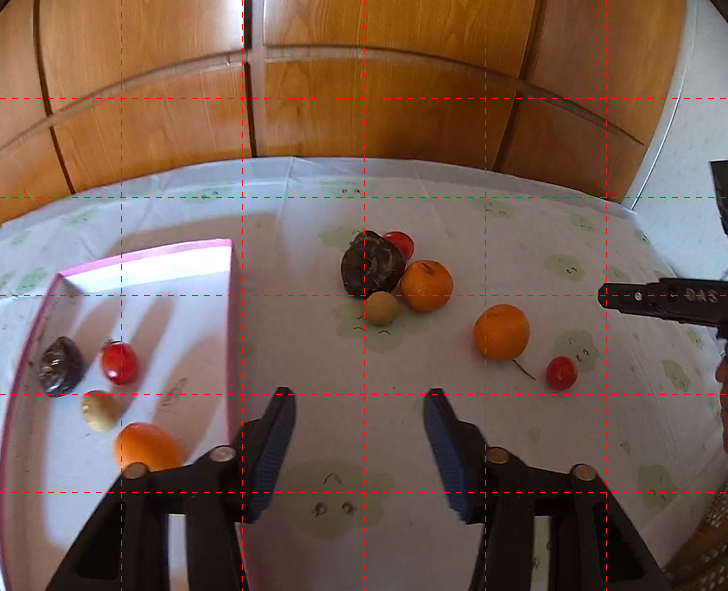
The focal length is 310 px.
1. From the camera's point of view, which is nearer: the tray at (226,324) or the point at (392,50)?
The tray at (226,324).
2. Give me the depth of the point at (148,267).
211 millimeters.
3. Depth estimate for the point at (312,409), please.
174 millimeters.
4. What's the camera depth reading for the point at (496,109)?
386 millimeters.
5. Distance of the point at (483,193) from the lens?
388 millimeters.
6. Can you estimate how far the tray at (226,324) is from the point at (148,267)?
115 millimeters.
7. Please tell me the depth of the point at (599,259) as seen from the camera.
333 millimeters.
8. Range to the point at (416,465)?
156 millimeters.
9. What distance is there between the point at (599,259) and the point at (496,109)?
269 millimeters.
